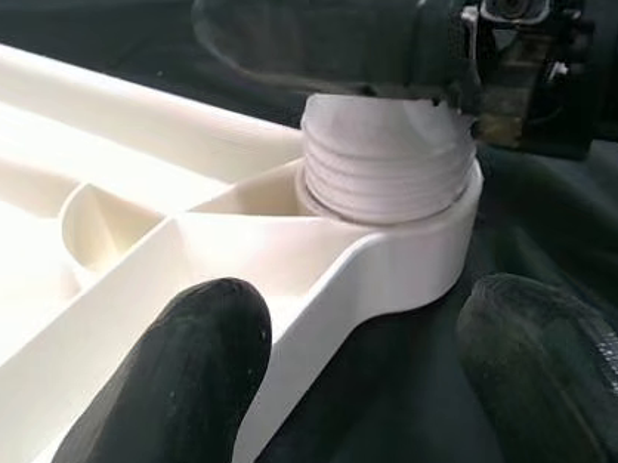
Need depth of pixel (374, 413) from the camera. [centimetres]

About 17.0 centimeters

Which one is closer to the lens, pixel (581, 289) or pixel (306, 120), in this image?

Pixel (306, 120)

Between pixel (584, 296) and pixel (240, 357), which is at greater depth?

Pixel (584, 296)

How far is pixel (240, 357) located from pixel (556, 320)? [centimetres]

About 4.1 centimeters

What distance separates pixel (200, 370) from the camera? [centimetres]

About 7.0 centimeters

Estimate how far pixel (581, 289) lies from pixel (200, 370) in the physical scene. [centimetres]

About 16.9 centimeters

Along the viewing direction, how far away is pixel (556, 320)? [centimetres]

About 7.3 centimeters

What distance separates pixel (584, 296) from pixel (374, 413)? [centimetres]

About 8.6 centimeters

